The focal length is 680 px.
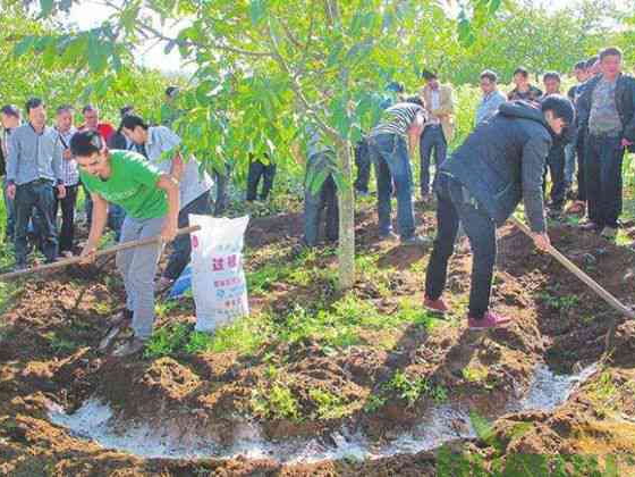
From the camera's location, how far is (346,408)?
3724 millimetres

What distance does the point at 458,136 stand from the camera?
491 inches

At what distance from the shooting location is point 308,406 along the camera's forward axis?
12.3ft

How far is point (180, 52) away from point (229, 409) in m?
2.03

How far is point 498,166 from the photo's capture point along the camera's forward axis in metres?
4.22

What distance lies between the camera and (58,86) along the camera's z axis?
1258 centimetres

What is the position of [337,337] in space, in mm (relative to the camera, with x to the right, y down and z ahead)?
(128, 642, 4415)

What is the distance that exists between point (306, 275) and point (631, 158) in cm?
635

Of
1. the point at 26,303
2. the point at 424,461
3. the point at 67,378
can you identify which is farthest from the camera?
the point at 26,303

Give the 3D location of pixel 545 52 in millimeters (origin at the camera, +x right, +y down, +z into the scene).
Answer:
(11592, -9407, 34723)

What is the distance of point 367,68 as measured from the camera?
4.39 m

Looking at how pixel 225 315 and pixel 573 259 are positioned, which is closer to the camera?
pixel 225 315

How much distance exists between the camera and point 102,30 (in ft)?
10.3

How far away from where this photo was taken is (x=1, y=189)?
27.9ft

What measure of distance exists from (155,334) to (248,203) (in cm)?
469

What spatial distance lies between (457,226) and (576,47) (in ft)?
110

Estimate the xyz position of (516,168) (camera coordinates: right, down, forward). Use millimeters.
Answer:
(1242, -435, 4268)

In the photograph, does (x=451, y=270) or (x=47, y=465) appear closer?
(x=47, y=465)

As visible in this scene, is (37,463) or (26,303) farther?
(26,303)

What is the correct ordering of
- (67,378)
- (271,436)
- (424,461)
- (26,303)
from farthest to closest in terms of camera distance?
(26,303)
(67,378)
(271,436)
(424,461)

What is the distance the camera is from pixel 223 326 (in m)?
4.69

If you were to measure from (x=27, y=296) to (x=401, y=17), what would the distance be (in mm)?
3860

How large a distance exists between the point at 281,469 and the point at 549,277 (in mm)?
3383
